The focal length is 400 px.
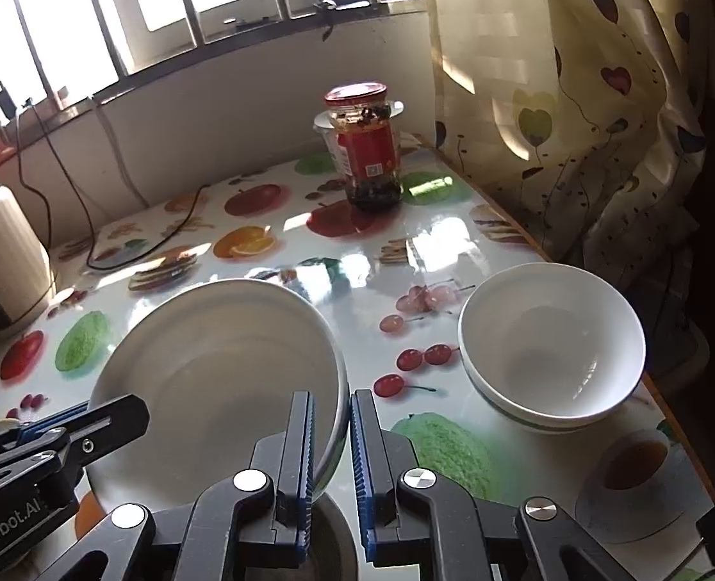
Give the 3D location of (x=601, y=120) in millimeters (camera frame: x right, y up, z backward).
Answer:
(337, 230, -425)

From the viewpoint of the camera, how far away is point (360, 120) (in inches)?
14.32

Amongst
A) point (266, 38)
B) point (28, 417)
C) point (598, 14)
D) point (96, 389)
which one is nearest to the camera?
point (96, 389)

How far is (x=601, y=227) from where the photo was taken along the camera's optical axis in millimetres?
445

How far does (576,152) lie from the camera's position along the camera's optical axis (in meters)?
0.44

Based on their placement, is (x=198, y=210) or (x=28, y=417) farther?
(x=198, y=210)

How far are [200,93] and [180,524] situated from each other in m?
0.62

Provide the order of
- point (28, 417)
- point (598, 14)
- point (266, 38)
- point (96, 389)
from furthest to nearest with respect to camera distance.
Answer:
point (266, 38)
point (598, 14)
point (28, 417)
point (96, 389)

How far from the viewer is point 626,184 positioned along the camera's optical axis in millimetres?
419

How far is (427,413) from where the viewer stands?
9.37 inches

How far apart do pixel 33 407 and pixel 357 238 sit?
0.38 m

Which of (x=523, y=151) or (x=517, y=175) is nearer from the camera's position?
(x=523, y=151)

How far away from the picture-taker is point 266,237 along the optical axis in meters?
0.43

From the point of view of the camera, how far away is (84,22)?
407mm

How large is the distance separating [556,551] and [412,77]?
2.154 ft

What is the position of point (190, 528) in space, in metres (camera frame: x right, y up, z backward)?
(-0.030, -0.044, -0.059)

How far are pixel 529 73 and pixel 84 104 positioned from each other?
2.176 ft

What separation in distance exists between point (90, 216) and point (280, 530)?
0.72 m

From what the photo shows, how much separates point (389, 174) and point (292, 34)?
30.8 cm

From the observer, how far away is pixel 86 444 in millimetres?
104

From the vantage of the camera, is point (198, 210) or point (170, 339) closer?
point (170, 339)

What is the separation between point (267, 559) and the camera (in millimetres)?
62

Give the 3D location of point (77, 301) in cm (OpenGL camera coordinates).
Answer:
(-35.8, -1.2, -41.2)
